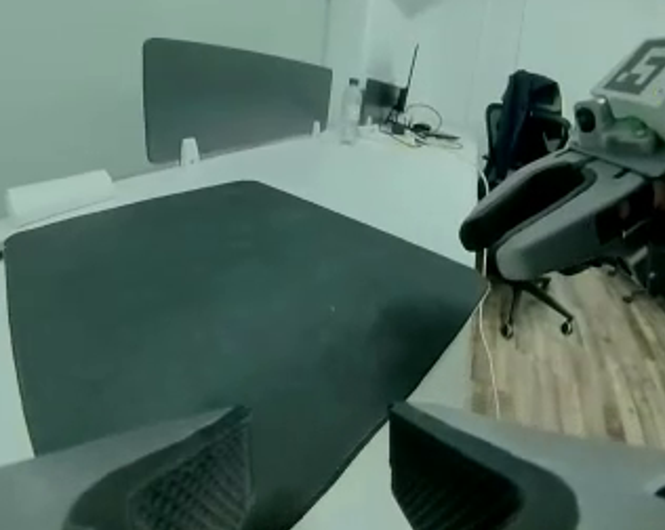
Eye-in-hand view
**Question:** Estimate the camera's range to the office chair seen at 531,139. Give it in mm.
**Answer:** That's 1567 mm.

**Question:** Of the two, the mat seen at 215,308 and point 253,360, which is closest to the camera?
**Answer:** Point 253,360 is closer to the camera.

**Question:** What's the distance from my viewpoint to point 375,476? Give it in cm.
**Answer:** 15.1 cm.

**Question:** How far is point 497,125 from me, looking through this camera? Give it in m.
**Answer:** Looks like 1.665 m.

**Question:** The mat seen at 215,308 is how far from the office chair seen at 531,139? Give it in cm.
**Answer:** It comes to 194.3 cm.

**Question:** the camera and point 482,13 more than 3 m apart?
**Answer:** no

